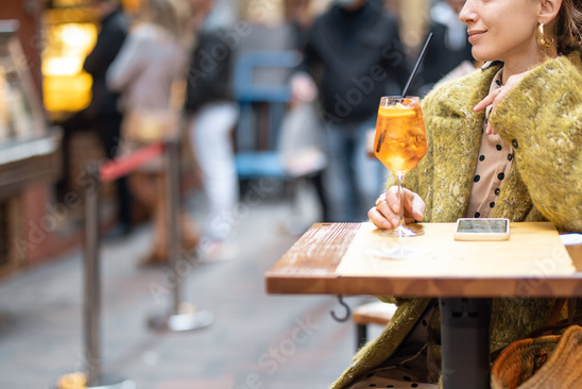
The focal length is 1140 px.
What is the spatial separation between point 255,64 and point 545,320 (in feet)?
27.3

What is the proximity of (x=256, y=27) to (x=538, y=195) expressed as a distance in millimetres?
8775

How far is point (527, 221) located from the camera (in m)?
2.50

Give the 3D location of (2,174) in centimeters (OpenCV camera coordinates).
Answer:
(-147, -10, 583)

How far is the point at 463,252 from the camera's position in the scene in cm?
211

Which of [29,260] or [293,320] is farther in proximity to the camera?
[29,260]

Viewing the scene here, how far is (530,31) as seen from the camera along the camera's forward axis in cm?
254

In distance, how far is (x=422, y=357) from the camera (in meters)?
2.78

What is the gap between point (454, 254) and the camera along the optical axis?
2095 mm

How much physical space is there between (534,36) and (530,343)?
727mm

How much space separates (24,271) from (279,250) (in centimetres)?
185

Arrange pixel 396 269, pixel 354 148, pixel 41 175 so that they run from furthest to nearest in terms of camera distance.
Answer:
pixel 354 148 → pixel 41 175 → pixel 396 269

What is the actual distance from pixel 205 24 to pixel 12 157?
7.79 feet

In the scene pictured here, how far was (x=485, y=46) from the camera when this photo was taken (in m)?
2.55

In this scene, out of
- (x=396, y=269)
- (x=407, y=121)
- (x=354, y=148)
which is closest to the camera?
(x=396, y=269)

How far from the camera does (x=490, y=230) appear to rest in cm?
226

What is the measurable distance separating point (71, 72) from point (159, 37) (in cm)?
203

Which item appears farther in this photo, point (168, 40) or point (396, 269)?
point (168, 40)

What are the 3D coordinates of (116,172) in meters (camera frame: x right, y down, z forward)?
(-0.83, -0.10, 5.46)

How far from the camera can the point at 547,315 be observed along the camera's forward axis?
97.8 inches

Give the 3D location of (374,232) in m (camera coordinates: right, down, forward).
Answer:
(0.18, 0.08, 2.41)

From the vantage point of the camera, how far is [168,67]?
25.5 ft

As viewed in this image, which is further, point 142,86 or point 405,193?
point 142,86
